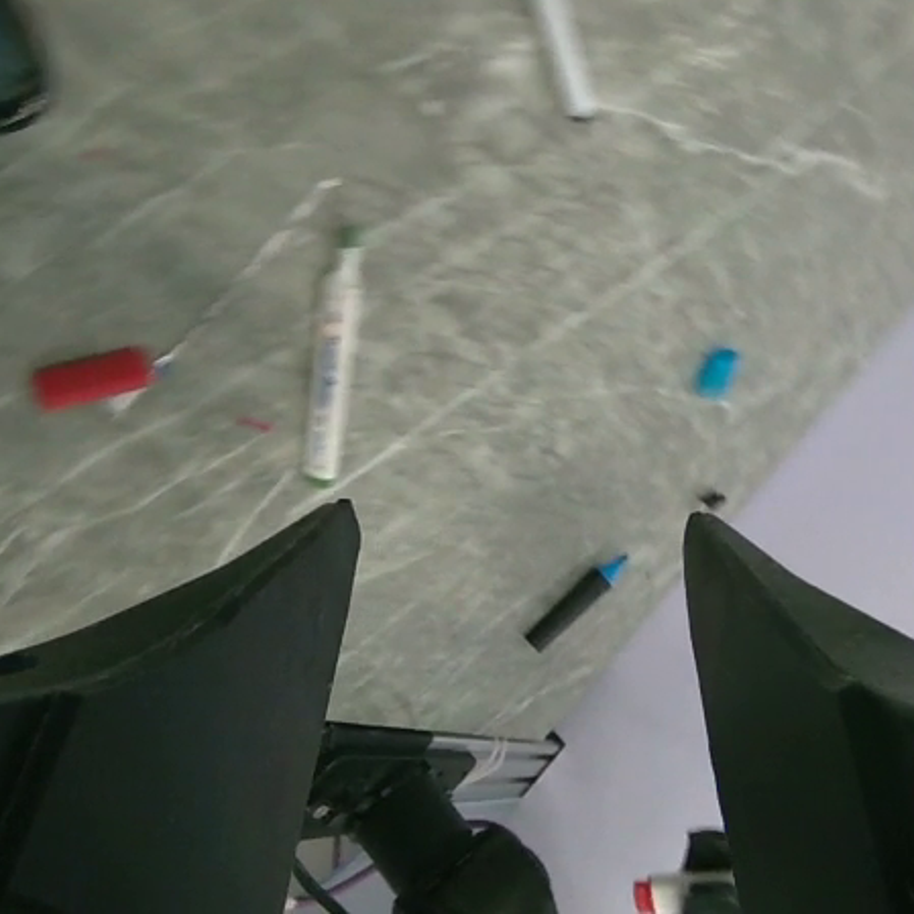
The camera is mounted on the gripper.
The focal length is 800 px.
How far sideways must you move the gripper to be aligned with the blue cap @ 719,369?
Right 115 millimetres
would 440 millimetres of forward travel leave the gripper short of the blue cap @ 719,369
No
